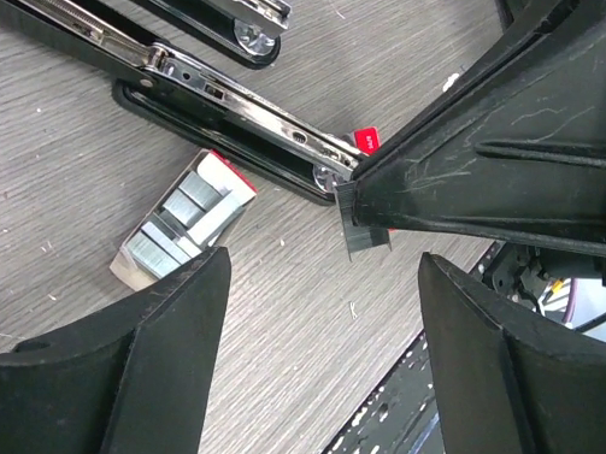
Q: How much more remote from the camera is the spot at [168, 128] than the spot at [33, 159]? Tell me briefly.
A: The spot at [168, 128] is farther from the camera than the spot at [33, 159] by 0.033 m.
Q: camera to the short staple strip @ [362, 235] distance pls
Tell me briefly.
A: In camera coordinates, the short staple strip @ [362, 235] has a depth of 0.132 m.
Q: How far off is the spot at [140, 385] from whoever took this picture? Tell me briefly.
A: The range from the camera to the spot at [140, 385] is 0.083 m.
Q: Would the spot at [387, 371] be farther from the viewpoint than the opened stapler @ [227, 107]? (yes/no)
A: yes
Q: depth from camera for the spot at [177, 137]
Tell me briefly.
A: The spot at [177, 137] has a depth from the camera of 0.258 m.
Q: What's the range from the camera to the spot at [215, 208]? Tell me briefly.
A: The spot at [215, 208] appears at a camera distance of 0.256 m.
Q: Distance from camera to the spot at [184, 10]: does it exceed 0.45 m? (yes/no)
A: no
